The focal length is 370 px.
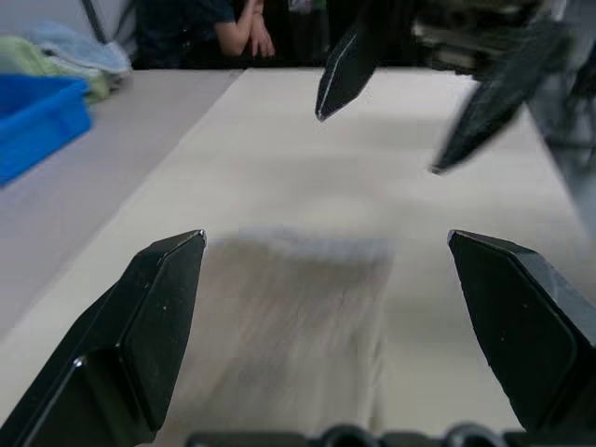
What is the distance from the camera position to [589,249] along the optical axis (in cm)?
25.3

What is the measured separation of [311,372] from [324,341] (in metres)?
0.02

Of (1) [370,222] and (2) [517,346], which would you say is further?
(1) [370,222]

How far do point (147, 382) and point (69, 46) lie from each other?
2.081ft

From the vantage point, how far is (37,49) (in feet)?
1.62

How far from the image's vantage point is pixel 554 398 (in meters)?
0.06

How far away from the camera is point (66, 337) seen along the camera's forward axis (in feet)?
0.20

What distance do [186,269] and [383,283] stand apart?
176 millimetres

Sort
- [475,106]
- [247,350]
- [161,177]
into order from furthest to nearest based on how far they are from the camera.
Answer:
1. [161,177]
2. [247,350]
3. [475,106]

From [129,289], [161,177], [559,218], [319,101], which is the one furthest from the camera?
[161,177]

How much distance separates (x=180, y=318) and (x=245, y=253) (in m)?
0.20

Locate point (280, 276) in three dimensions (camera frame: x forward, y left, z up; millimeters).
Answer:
(255, 11, -35)

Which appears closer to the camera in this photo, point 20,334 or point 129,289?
point 129,289

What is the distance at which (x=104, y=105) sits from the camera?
1.886 feet

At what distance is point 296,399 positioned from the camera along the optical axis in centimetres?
19.0

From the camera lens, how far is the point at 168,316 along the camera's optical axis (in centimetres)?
7.4

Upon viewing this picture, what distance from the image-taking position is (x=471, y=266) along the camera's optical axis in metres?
0.09

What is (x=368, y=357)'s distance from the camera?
0.20m

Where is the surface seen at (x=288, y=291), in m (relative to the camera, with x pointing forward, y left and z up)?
(0.244, 0.005, -0.044)

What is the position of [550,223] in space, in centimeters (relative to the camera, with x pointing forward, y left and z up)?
(27.6, -19.5, 0.1)

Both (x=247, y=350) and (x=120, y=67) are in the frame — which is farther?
(x=120, y=67)

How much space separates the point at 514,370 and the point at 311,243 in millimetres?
207

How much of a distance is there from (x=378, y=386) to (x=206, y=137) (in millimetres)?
353
